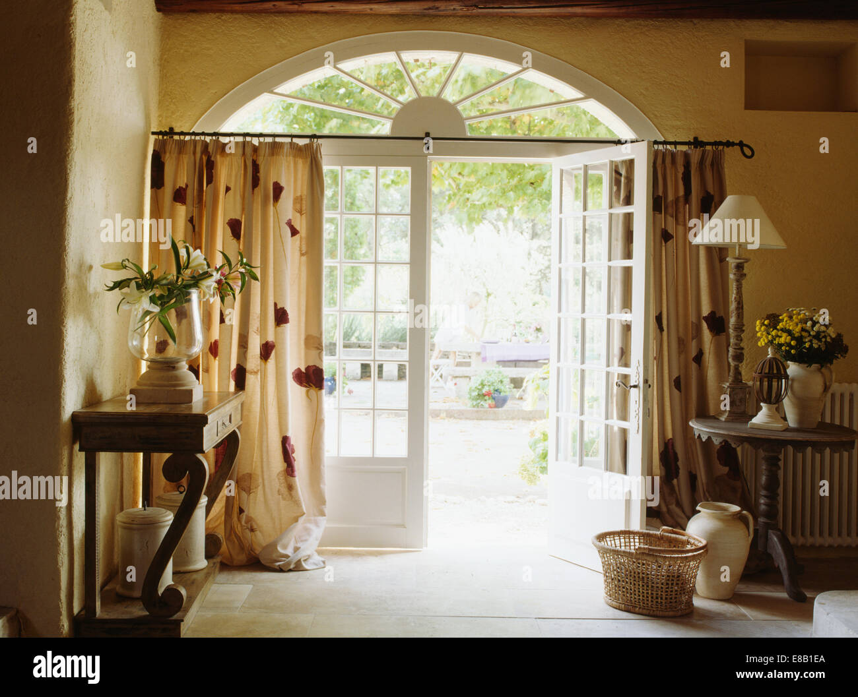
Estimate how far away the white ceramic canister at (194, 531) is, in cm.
357.2
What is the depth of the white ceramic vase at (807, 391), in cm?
369.9
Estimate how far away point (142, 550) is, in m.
3.20
